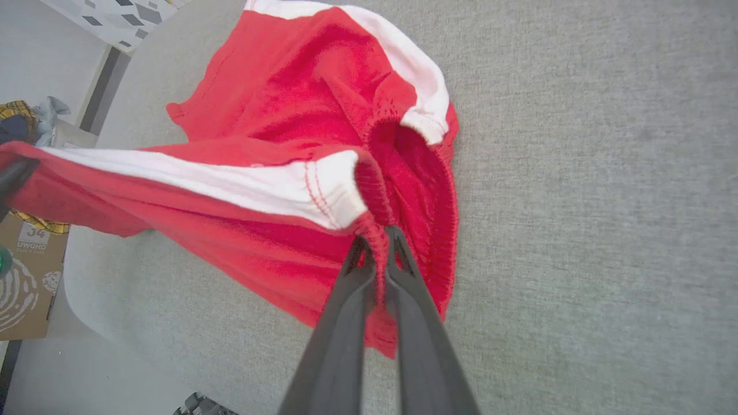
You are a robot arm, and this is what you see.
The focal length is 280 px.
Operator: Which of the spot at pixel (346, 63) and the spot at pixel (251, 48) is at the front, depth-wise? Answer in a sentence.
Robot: That would be the spot at pixel (346, 63).
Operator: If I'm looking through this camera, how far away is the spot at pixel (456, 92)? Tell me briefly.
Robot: Somewhere near 0.167 metres.
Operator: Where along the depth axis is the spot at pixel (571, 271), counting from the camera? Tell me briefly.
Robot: 0.128 metres.
